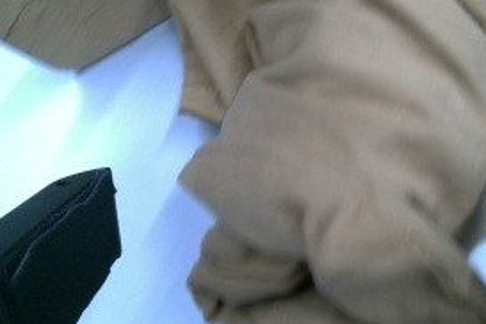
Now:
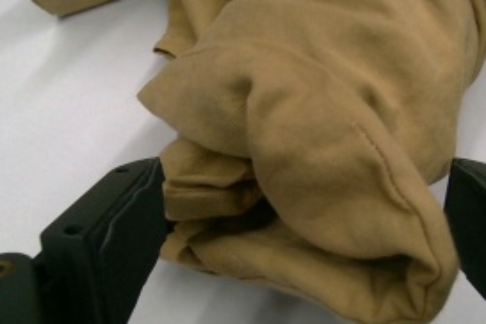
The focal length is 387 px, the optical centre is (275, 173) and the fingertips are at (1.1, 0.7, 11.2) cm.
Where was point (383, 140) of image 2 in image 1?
[434, 243]
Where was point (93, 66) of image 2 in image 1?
[119, 122]
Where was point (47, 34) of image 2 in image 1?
[67, 90]
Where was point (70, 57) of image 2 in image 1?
[95, 114]
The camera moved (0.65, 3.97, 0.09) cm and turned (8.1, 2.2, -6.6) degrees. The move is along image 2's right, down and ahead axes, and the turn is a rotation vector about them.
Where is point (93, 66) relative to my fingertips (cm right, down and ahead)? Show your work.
Match in image 1: (119, 122)
Lens distortion: small
Without the rotation = (119, 122) rotated by (-8.1, -2.2, 6.6) degrees = (107, 158)
Disparity in y = 158 − 66 = 92 px
Pixels from centre = 158 − 173 = -15 px
Depth = (focal length × move down − pixels from centre × move ahead) / disparity = (387 × 3.97 − (-15) × 0.09) / 92 = (1536.39 − (-1.35)) / 92 = 1537.74 / 92 = 16.7 cm
Right of the camera = (x − centre x) × depth / focal length = (93 − 275) × 16.7 / 387 = -7.9 cm
Down from the camera = (y − centre y) × depth / focal length = (66 − 173) × 16.7 / 387 = -4.6 cm
From the fingertips = (right, down, depth) − fingertips = (-7.9, -4.6, 16.7) − (1.1, 0.7, 11.2) = (-9.0, -5.3, 5.5) cm
Would the fingertips close on that exact spot? no
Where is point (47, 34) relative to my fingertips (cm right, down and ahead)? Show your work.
Match in image 1: (67, 90)
Lens distortion: small
Without the rotation = (67, 90) rotated by (-8.1, -2.2, 6.6) degrees = (61, 121)
Disparity in y = 121 − 34 = 87 px
Pixels from centre = 121 − 173 = -52 px
Depth = (focal length × move down − pixels from centre × move ahead) / disparity = (387 × 3.97 − (-52) × 0.09) / 87 = (1536.39 − (-4.68)) / 87 = 1541.07 / 87 = 17.7 cm
Right of the camera ≈ -10.6 cm
Down from the camera ≈ -6.4 cm
From the fingertips = (right, down, depth) − fingertips = (-10.6, -6.4, 17.7) − (1.1, 0.7, 11.2) = (-11.7, -7.1, 6.5) cm
Would the fingertips close on that exact spot? no
